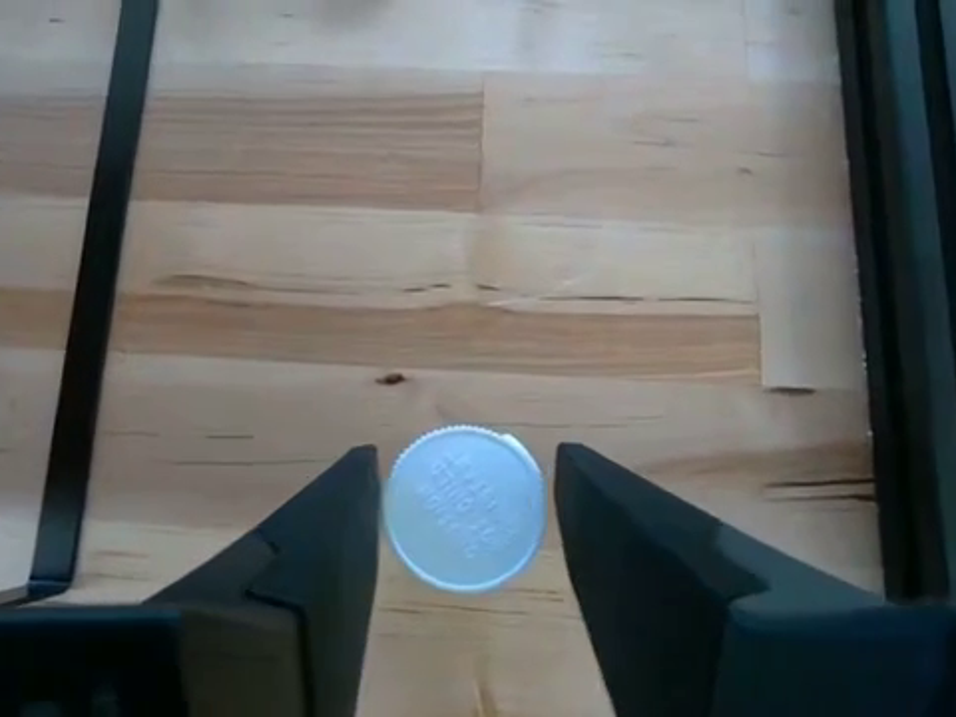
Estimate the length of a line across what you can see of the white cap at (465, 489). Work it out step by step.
Real span ≈ 2.5 cm
Endpoints: (465, 427), (465, 592)
Span in the image = 592 - 427 = 165 px
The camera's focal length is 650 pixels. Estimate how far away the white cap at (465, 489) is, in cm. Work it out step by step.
Depth = focal length × real span / span in the image = 650 × 2.5 / 165 = 9.8 cm
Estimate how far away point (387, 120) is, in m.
0.188
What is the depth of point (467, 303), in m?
0.176
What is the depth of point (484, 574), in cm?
9.9
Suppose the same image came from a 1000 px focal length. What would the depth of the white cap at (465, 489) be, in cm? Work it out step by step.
Depth = focal length × real span / span in the image = 1000 × 2.5 / 165 = 15.2 cm
